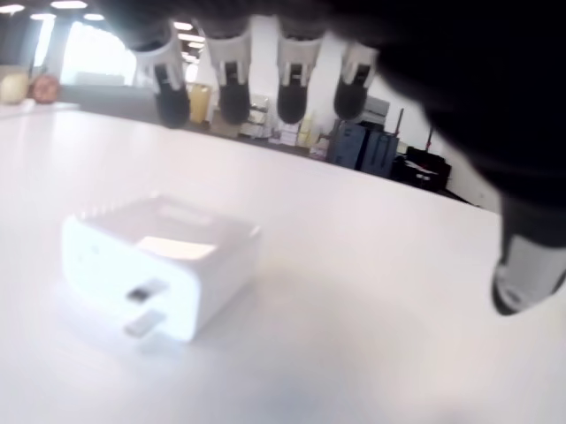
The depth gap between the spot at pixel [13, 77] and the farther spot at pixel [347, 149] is four thousand four hundred sixty-three millimetres.
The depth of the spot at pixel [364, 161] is four thousand nine hundred eighty-one millimetres.
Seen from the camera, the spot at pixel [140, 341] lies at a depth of one hundred eleven millimetres.
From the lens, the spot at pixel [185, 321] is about one hundred twenty-one millimetres away.
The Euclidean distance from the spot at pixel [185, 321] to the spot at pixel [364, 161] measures five thousand fifty-seven millimetres.
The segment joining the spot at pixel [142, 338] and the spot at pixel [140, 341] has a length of two millimetres.
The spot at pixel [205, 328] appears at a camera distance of one hundred thirty millimetres.
